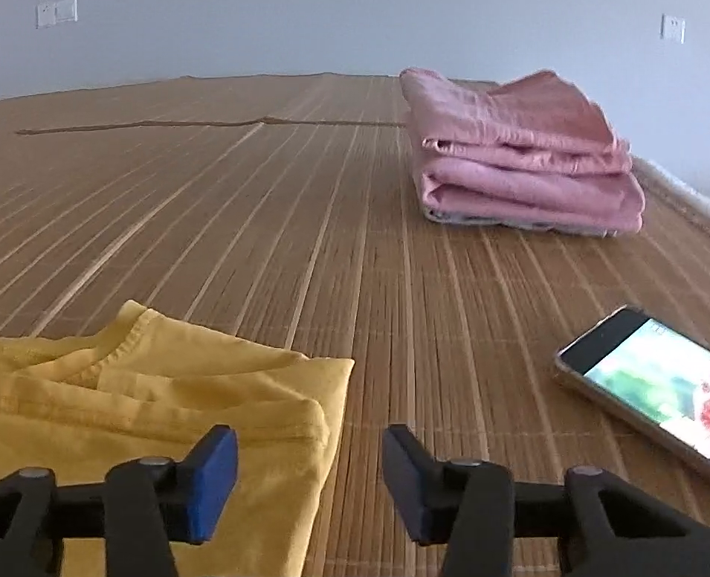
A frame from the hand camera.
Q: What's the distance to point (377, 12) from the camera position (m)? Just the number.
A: 1.526
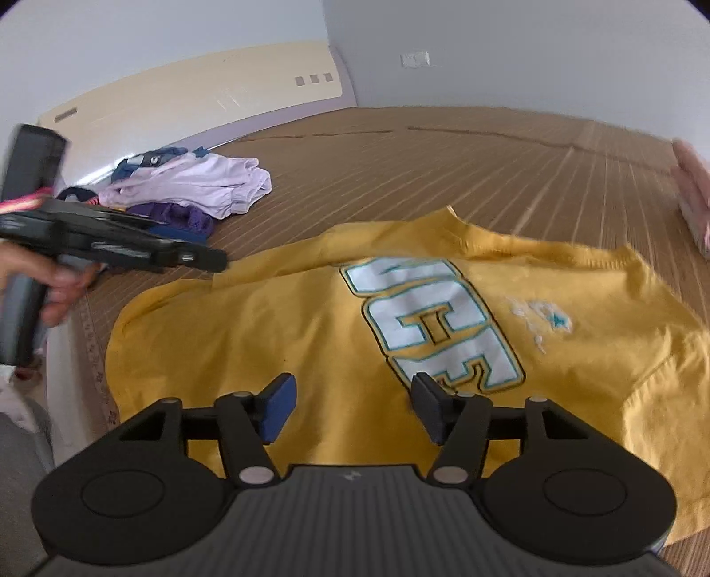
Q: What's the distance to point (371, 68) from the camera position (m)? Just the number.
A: 1.597
